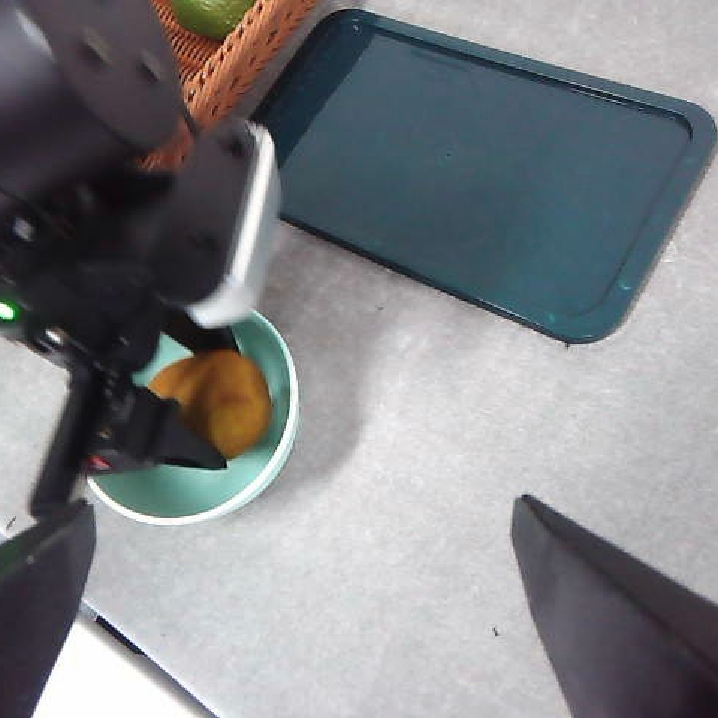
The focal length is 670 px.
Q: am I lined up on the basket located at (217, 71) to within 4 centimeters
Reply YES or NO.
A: NO.
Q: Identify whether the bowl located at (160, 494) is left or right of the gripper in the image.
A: left
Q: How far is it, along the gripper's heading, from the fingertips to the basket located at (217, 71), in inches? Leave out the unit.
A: 13.3
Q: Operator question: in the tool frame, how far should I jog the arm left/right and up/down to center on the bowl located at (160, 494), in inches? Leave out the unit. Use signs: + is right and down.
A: (-3.0, 4.9)
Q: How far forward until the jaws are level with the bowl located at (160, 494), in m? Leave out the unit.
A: 0.203
